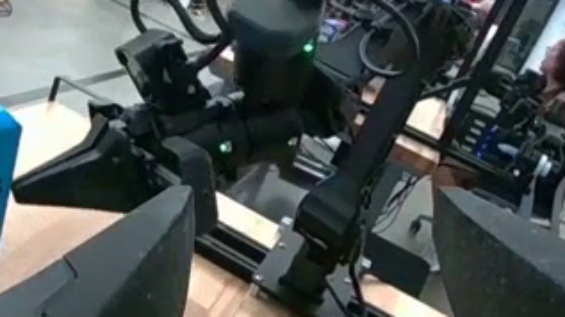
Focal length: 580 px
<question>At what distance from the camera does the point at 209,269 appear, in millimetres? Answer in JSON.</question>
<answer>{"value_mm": 786}</answer>
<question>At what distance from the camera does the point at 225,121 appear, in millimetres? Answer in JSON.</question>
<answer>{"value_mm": 416}</answer>
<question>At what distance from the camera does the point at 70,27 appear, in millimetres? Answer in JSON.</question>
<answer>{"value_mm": 3993}</answer>
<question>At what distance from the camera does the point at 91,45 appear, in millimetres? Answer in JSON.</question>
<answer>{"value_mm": 3841}</answer>
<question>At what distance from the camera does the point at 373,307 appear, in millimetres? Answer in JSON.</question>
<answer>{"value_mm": 818}</answer>
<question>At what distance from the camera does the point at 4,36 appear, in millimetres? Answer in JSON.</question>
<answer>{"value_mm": 3384}</answer>
